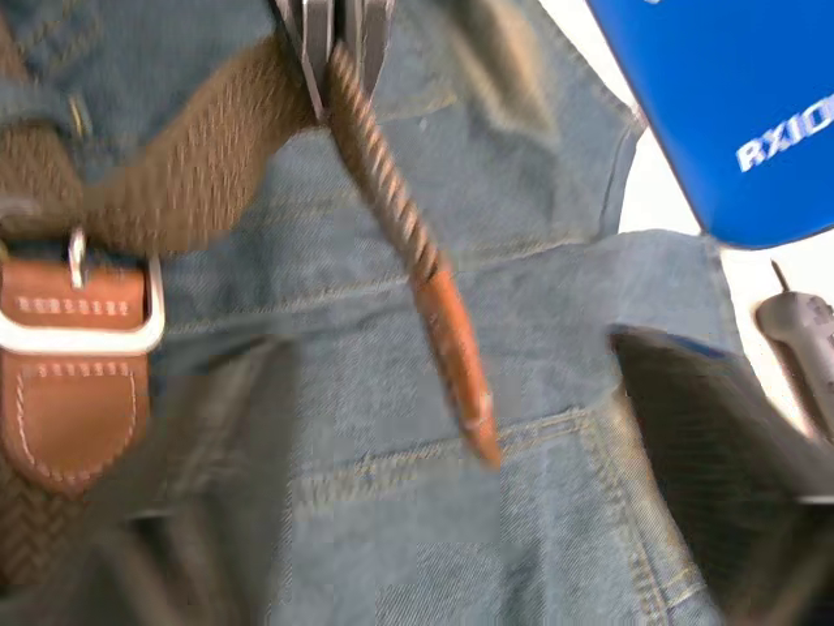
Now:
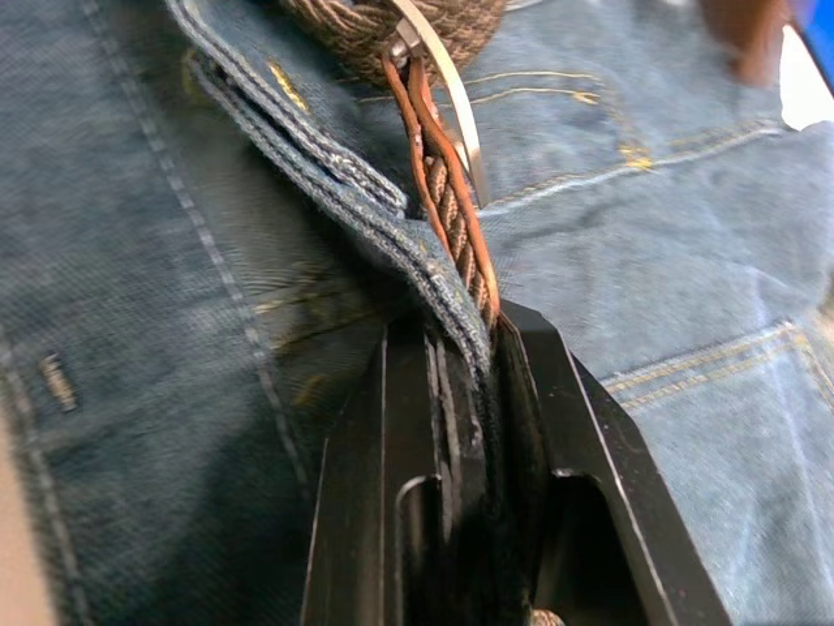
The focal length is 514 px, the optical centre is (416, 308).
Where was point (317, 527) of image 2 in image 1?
on the gripper
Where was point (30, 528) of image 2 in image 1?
out of view
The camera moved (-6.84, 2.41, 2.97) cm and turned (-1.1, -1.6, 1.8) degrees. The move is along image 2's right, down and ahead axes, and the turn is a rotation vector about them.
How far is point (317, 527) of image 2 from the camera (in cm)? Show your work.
Match in image 1: it moves with the camera, so can't triangulate
Depth by eye ≈ 5.4 cm
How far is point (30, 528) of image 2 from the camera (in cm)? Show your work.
Match in image 1: out of view, so can't triangulate
Depth by eye ≈ 7.8 cm
